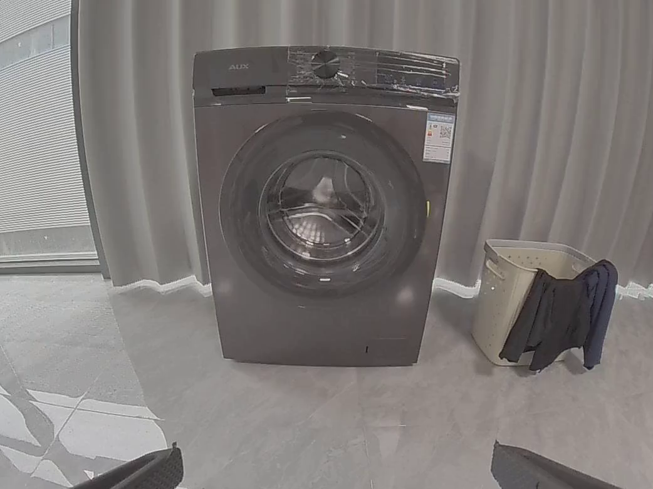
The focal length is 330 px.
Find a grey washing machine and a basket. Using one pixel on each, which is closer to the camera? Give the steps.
Grey washing machine: pixel (324, 150), depth ~ 70.9 cm
Basket: pixel (500, 277), depth ~ 93.4 cm
Depths: 70.9 < 93.4
Closer to the camera: grey washing machine
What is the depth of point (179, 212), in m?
1.324
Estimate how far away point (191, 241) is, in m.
1.350
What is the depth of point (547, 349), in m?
0.878
